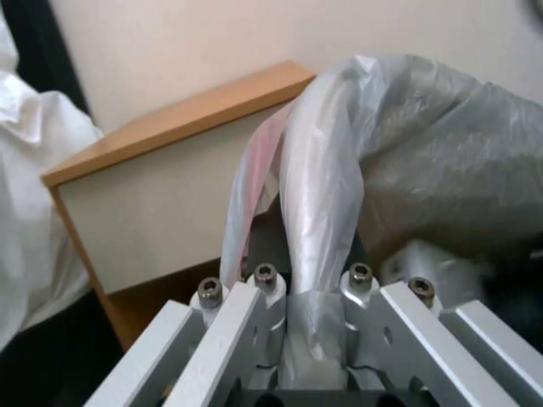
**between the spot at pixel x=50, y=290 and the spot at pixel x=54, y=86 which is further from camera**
the spot at pixel x=54, y=86

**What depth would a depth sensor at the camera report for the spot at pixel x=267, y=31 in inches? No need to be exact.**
25 inches

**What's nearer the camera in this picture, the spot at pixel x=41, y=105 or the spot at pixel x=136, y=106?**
the spot at pixel x=41, y=105

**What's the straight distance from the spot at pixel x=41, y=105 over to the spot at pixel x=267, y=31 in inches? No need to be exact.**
18 inches

